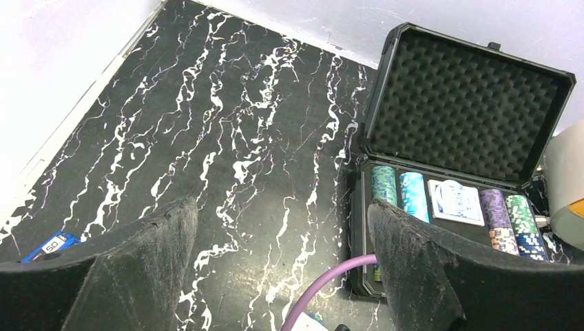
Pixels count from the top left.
The photo places the spot at pixel (505, 260) at a depth of 0.07 metres.
The photo places the spot at pixel (335, 180) at a depth of 0.51 metres.
The photo places the spot at pixel (583, 168) at a depth of 0.49 metres.
The photo places the spot at pixel (454, 223) at a depth of 0.47 metres.
The photo places the spot at pixel (175, 101) at a depth of 0.51 metres.
The photo places the spot at pixel (74, 131) at a depth of 0.44 metres.
The spot at pixel (151, 249) lies at roughly 0.10 metres from the camera.
A string stretched from the spot at pixel (583, 168) to the spot at pixel (74, 131) would measure 0.82 metres.
